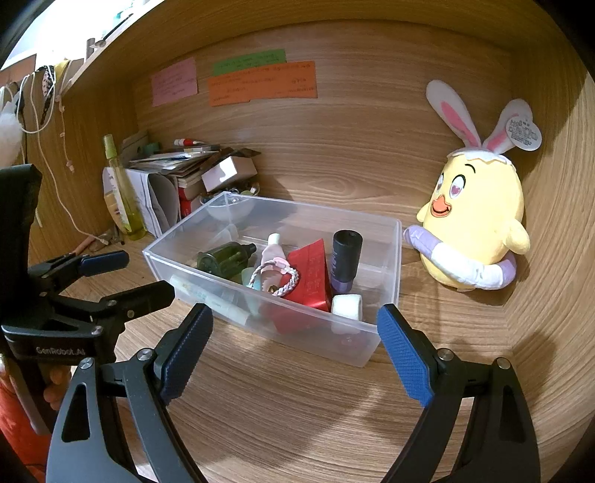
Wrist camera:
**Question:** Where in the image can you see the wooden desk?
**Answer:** [298, 401]

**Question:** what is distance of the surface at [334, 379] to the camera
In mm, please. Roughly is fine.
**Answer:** Depth: 181 millimeters.

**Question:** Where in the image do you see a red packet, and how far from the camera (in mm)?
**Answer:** [312, 275], 239 millimeters

